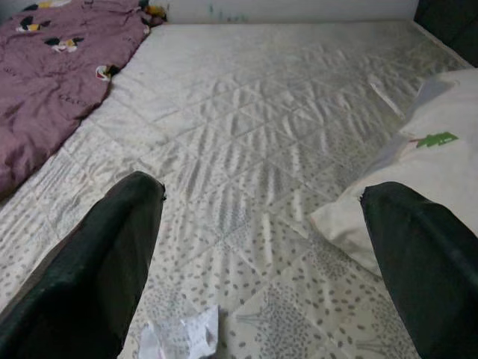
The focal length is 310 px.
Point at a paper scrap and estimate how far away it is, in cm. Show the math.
Position in the image: (181, 338)
Edges: (141, 332), (218, 332)
Span in pixels = 218 − 141 = 77 px
Actual span ≈ 9.6 cm
Distance = focal length × actual span / span in pixels = 310 × 9.6 / 77 = 38.6 cm
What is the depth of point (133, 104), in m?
0.82
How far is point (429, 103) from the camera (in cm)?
54.3
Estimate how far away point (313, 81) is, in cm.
88.3
